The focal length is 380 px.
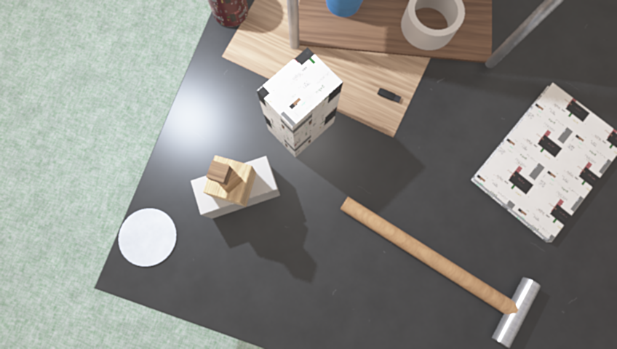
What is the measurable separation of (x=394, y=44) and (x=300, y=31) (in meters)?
0.176

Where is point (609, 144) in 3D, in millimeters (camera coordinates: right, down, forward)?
(523, -52, 664)

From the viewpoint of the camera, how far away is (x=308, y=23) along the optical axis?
70.9 cm

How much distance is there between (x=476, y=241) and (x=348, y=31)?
17.21 inches

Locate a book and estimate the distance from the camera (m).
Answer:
(548, 162), 0.656 m

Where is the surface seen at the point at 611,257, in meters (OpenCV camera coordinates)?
(0.509, 0.140, 0.642)

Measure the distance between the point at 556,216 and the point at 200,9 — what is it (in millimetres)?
1329

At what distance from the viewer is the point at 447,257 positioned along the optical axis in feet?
2.096

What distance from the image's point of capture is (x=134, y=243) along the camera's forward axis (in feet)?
2.078

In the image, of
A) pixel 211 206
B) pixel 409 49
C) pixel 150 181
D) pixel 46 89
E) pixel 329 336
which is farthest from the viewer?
pixel 46 89

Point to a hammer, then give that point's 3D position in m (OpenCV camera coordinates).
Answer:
(455,273), at (0.235, 0.158, 0.609)

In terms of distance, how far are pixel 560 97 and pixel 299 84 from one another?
49.0cm

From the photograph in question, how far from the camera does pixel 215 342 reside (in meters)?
1.211

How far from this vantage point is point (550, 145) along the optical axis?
66.2cm

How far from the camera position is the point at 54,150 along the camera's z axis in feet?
4.337

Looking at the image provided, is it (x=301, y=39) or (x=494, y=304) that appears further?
(x=301, y=39)

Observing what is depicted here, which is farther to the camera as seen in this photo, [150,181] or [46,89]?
[46,89]

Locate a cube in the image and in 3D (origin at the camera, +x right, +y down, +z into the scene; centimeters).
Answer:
(219, 172), at (-11.2, -0.2, 48.0)

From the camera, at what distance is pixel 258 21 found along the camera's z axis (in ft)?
2.347

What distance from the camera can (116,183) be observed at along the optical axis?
51.29 inches
